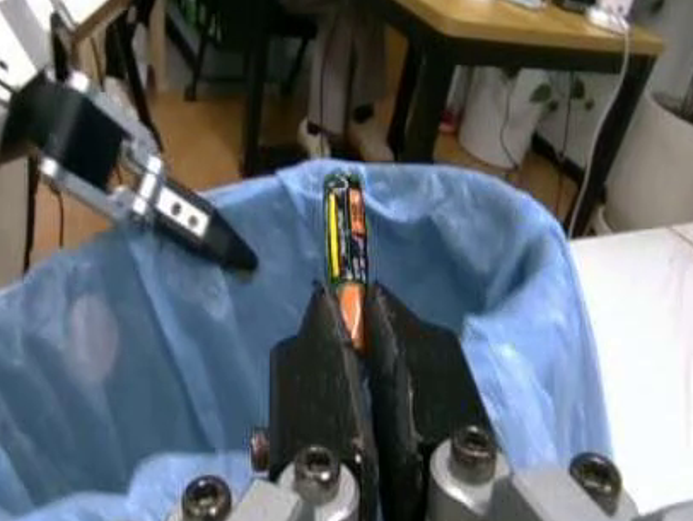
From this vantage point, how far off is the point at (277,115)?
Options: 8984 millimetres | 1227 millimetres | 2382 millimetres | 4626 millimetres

2382 millimetres

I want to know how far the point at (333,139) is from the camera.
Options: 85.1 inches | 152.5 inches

85.1 inches

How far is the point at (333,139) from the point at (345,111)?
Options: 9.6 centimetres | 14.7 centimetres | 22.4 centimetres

9.6 centimetres

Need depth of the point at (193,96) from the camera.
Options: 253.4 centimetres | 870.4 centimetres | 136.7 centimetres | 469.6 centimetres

253.4 centimetres

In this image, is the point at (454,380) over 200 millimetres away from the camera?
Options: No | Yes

No

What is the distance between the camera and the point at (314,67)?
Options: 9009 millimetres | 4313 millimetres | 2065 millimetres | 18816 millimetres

2065 millimetres

